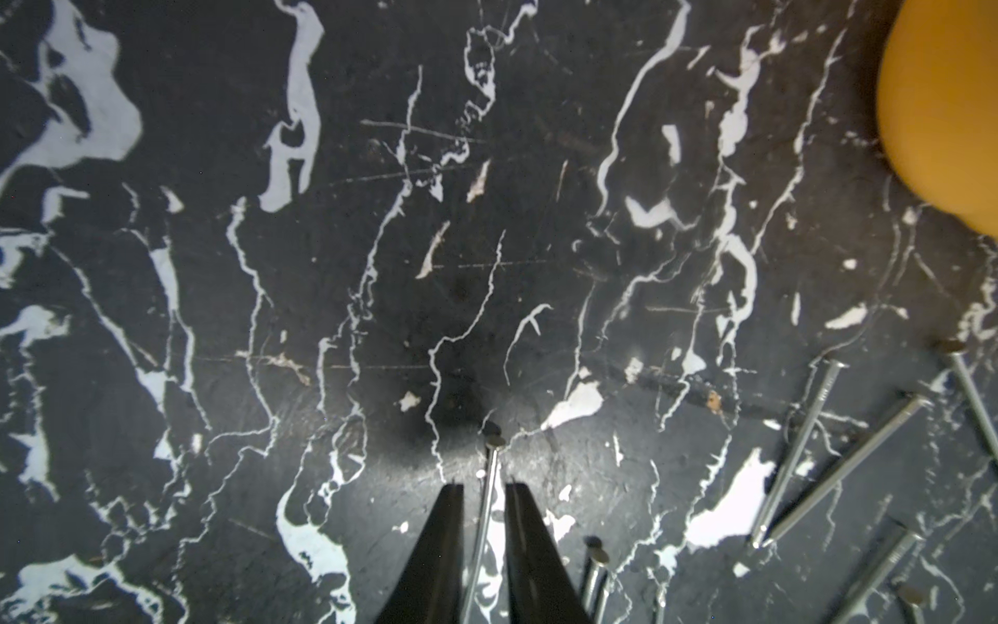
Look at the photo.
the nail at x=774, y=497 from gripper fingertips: 11.0 centimetres.
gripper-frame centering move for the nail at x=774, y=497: Right: 10.4 centimetres; down: 2.8 centimetres.
